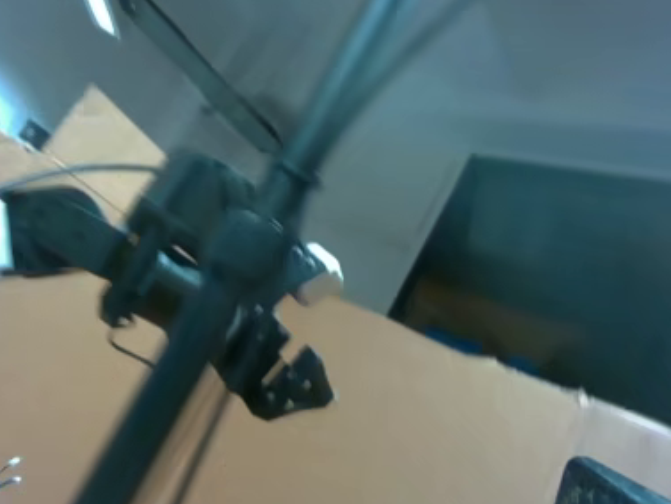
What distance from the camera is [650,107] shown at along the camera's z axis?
106.16 inches

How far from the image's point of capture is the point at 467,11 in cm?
295.1

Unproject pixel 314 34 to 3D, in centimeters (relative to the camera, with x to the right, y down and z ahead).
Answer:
(-14.3, -135.3, 364.4)

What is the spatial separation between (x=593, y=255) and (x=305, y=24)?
7.025 feet

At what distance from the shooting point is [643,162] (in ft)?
9.509

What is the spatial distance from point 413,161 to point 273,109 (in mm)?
1249

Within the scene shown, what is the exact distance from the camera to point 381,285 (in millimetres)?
3446

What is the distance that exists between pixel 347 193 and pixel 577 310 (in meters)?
1.696

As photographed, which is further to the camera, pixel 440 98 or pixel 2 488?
pixel 440 98

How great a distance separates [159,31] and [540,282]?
9.535 ft

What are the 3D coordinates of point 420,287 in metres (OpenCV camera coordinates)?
(0.470, 0.203, 3.309)

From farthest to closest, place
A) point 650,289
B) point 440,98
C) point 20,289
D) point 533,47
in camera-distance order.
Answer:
point 440,98 > point 533,47 > point 650,289 > point 20,289

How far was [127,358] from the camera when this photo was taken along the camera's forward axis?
3.777ft

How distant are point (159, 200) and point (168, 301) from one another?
0.246 feet

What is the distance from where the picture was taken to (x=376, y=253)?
141.09 inches

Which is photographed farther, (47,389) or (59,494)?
(59,494)

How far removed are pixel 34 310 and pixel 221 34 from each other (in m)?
3.507

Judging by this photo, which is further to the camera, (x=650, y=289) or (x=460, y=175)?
(x=460, y=175)

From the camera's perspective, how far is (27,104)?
351.9 cm

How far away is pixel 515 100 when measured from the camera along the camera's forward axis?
313.1 centimetres

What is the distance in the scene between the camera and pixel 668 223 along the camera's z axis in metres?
2.798

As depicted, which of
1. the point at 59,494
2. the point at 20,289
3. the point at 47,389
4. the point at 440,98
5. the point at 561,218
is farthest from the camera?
the point at 440,98

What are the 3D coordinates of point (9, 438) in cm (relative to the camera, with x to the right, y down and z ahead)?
(-60.3, 34.6, 99.8)
